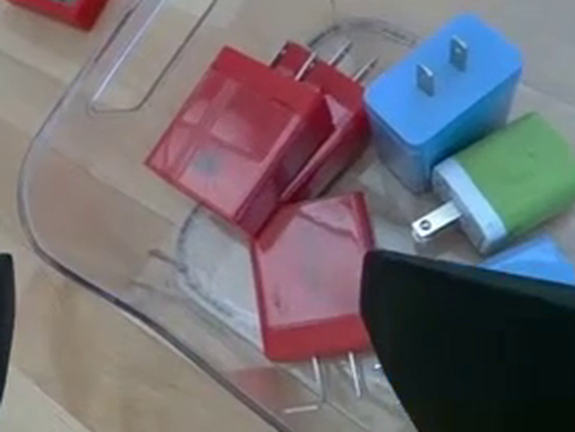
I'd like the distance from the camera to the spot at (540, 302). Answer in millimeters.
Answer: I'd estimate 83 millimeters.
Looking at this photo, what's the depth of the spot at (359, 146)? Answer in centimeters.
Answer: Roughly 28.6 centimeters.
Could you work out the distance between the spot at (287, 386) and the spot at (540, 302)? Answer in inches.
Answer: The distance is about 8.1 inches.
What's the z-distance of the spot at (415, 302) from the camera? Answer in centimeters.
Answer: Approximately 9.7 centimeters.
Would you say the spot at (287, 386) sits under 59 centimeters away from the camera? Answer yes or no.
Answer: Yes.
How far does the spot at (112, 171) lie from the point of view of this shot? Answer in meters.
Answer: Estimated at 0.317 meters.
